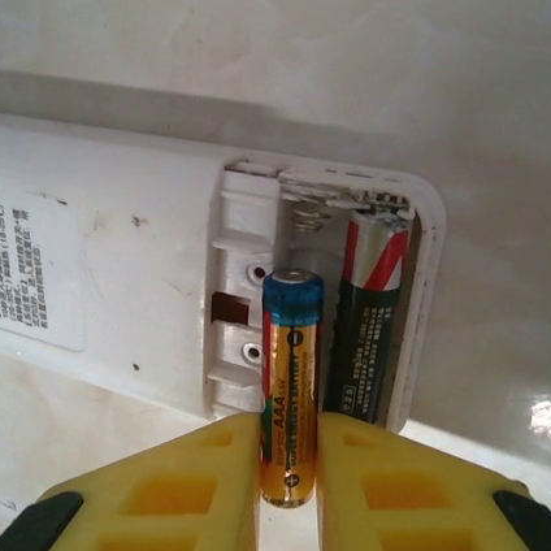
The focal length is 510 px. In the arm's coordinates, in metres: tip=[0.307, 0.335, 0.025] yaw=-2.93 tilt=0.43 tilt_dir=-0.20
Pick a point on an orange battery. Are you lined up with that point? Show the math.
Orange battery: at (293, 382)
Going straight down, the gripper lands at: (289, 437)
Offset right in the image ≈ 0.003 m
Offset up in the image ≈ 0.015 m
Image right, in the arm's axes = (cos(yaw), sin(yaw)) = (cos(-2.93), sin(-2.93)) = (-0.978, -0.210)
Image up, in the arm's axes = (-sin(yaw), cos(yaw)) = (0.210, -0.978)
Move = offset right × image right + offset up × image up = 0.003 × (-0.978, -0.210) + 0.015 × (0.210, -0.978) = (0.000, -0.015) m
New position = tip + move = (0.307, 0.335) + (0.000, -0.015) = (0.307, 0.320) m
Distance to move = √(0.000² + (-0.015)²) = 0.015 m
Lined up (within 0.02 m)? 0.015 < 0.02, so yes
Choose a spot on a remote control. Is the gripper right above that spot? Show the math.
Remote control: at (66, 265)
Going straight down, the gripper lands at: (289, 437)
Offset right in the image ≈ -0.043 m
Offset up in the image ≈ 0.030 m
Image right, in the arm's axes = (cos(yaw), sin(yaw)) = (cos(-2.93), sin(-2.93)) = (-0.978, -0.210)
Image up, in the arm's axes = (-sin(yaw), cos(yaw)) = (0.210, -0.978)
Move = offset right × image right + offset up × image up = -0.043 × (-0.978, -0.210) + 0.030 × (0.210, -0.978) = (0.048, -0.020) m
New position = tip + move = (0.307, 0.335) + (0.048, -0.020) = (0.355, 0.315) m
Distance to move = √(0.048² + (-0.020)²) = 0.052 m
Lined up (within 0.02 m)? 0.052 ≥ 0.02, so no
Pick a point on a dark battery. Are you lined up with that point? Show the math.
Dark battery: at (371, 319)
Going straight down, the gripper lands at: (289, 437)
Offset right in the image ≈ 0.014 m
Offset up in the image ≈ 0.026 m
Image right, in the arm's axes = (cos(yaw), sin(yaw)) = (cos(-2.93), sin(-2.93)) = (-0.978, -0.210)
Image up, in the arm's axes = (-sin(yaw), cos(yaw)) = (0.210, -0.978)
Move = offset right × image right + offset up × image up = 0.014 × (-0.978, -0.210) + 0.026 × (0.210, -0.978) = (-0.008, -0.028) m
New position = tip + move = (0.307, 0.335) + (-0.008, -0.028) = (0.299, 0.307) m
Distance to move = √((-0.008)² + (-0.028)²) = 0.029 m
Lined up (within 0.02 m)? 0.029 ≥ 0.02, so no
